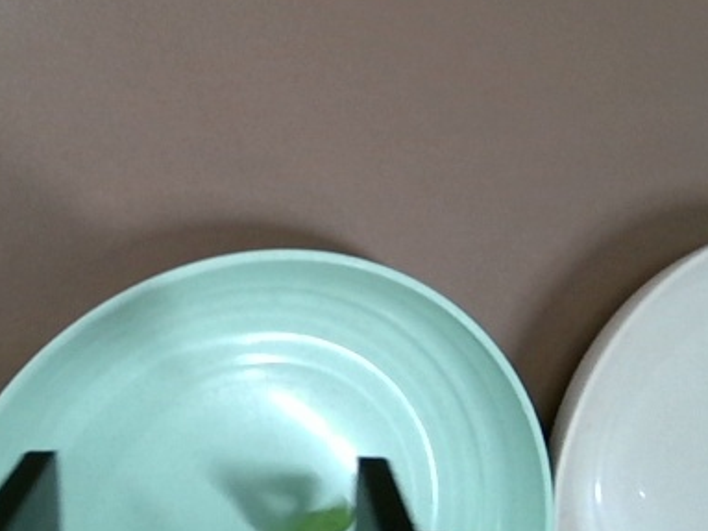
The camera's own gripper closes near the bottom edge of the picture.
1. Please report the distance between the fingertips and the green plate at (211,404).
6.7 centimetres.
